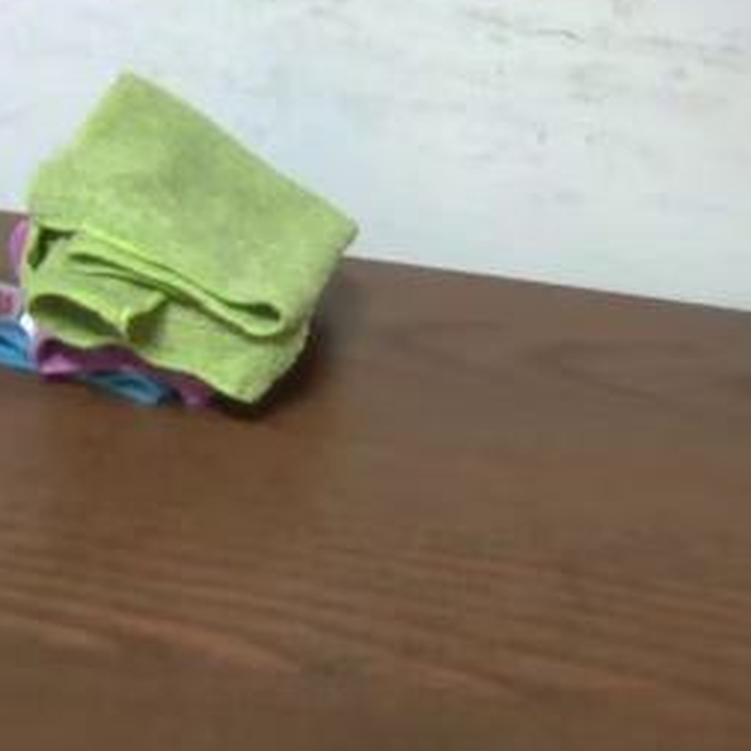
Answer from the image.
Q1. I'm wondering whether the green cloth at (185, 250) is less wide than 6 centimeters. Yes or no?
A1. No.

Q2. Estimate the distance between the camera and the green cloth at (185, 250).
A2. 40.6 centimeters.

